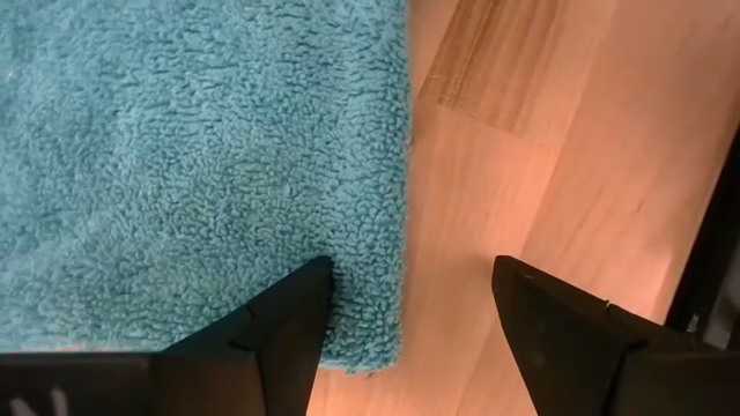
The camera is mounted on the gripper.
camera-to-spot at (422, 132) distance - 11.4 cm
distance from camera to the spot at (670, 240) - 11.1 cm
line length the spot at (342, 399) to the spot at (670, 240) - 10.9 cm
